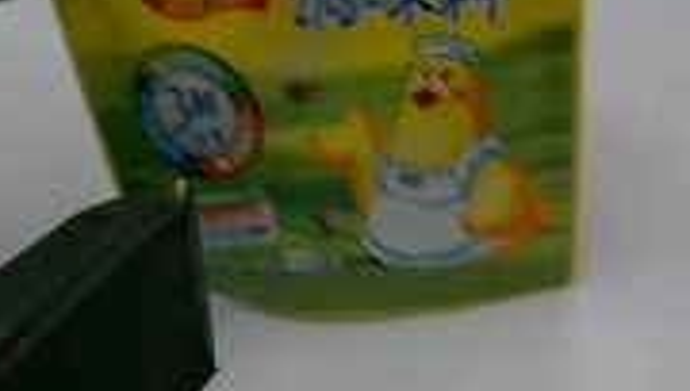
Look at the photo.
> What's the length of the vector from the pouch near <350, 13> to point <189, 362>?
approx 15.8 centimetres
> What's the length of the vector from point <676, 170> to point <392, 174>?
approx 13.6 centimetres
> What's the length of the vector from point <576, 67> to point <24, 105>?
approx 30.7 centimetres
> What's the length of the vector from point <576, 377> to point <327, 285>?
approx 8.8 centimetres
> Which has the lower depth value, point <189, 362> or point <392, 174>?
It looks like point <189, 362> is nearer.
